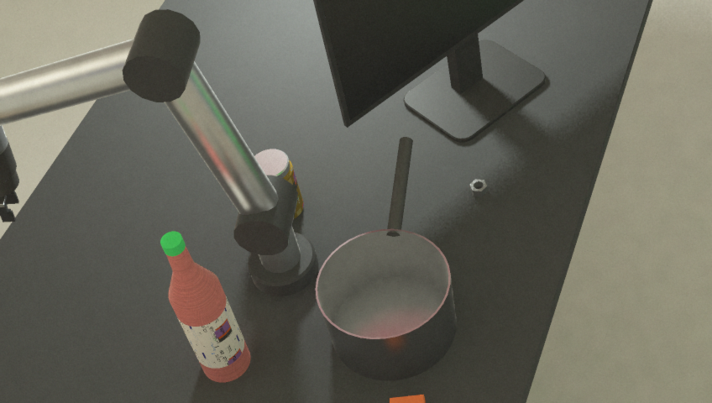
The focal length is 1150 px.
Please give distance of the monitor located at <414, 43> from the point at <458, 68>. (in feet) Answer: About 0.5ft
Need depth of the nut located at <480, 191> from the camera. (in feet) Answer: About 6.2ft
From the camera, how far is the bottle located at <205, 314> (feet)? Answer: About 5.3ft
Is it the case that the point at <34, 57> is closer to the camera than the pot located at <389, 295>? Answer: No
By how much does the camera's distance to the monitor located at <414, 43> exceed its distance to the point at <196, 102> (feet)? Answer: About 1.1ft
